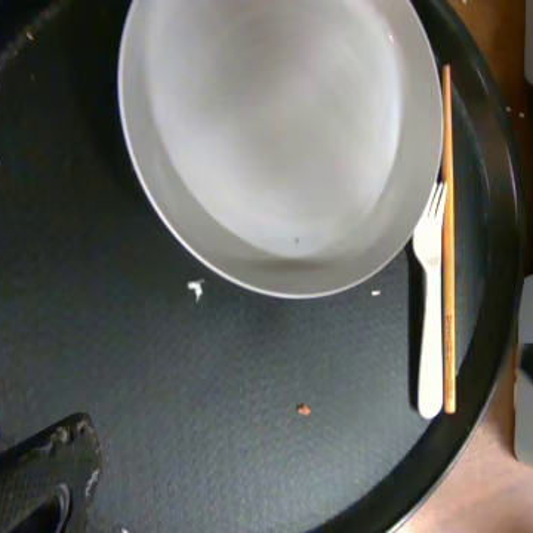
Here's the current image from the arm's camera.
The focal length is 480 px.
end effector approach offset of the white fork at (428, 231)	0.226 meters.
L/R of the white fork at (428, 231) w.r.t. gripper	Right.
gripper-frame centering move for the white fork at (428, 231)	Right 0.062 meters, down 0.047 meters.
